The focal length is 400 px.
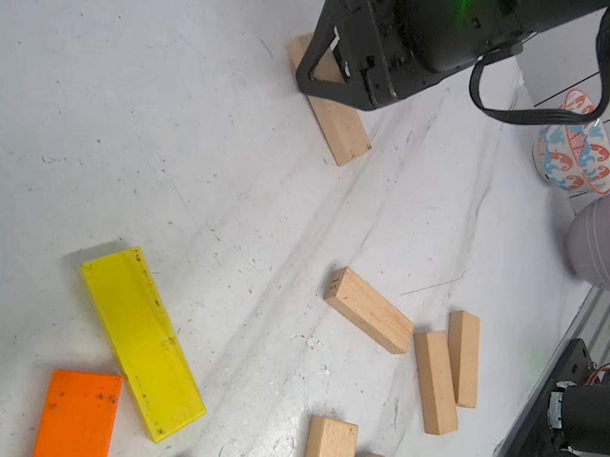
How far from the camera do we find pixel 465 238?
0.39 meters

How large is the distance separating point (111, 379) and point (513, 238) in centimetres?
41.5

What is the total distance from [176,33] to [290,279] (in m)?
0.16

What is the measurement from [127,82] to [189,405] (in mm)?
172

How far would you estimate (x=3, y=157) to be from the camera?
197 millimetres

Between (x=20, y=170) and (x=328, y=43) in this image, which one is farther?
(x=328, y=43)

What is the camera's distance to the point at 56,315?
190 millimetres

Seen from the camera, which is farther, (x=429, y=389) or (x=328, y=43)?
(x=429, y=389)

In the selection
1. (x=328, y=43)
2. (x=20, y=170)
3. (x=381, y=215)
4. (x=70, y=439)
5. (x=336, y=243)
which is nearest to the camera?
(x=70, y=439)

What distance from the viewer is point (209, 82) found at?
0.27 metres

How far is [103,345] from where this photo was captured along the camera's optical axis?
0.646ft

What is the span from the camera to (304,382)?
0.26 meters

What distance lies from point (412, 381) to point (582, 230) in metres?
0.32

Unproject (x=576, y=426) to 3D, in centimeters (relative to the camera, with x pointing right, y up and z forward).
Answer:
(26.8, -18.4, 37.3)

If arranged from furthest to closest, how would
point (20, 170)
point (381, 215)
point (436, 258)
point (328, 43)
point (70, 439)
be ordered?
point (436, 258) → point (381, 215) → point (328, 43) → point (20, 170) → point (70, 439)

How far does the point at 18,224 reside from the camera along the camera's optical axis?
7.58 inches

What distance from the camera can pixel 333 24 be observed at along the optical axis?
0.24 m

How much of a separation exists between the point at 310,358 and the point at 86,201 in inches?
6.24

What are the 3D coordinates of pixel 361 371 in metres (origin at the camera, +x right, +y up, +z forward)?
(0.042, -0.099, 0.283)

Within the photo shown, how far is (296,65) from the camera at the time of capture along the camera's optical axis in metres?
0.31

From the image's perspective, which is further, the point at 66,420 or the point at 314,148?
the point at 314,148

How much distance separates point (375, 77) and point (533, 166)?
0.37m

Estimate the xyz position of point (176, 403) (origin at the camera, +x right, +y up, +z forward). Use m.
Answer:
(-0.065, -0.084, 0.195)
